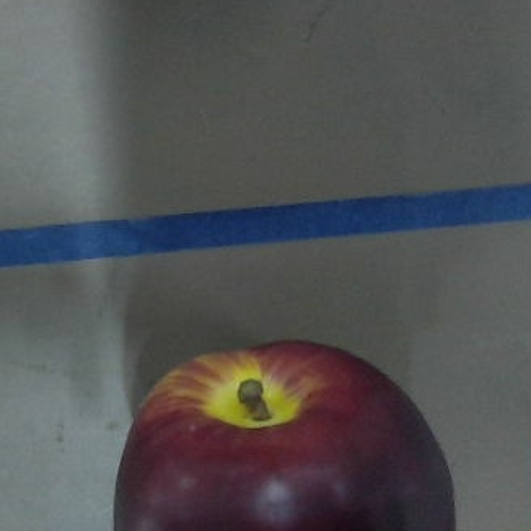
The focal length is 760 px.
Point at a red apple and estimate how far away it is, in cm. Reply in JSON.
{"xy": [284, 507], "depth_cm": 15.5}
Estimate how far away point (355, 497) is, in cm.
15.9
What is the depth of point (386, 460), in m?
0.165
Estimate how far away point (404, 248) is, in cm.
20.6
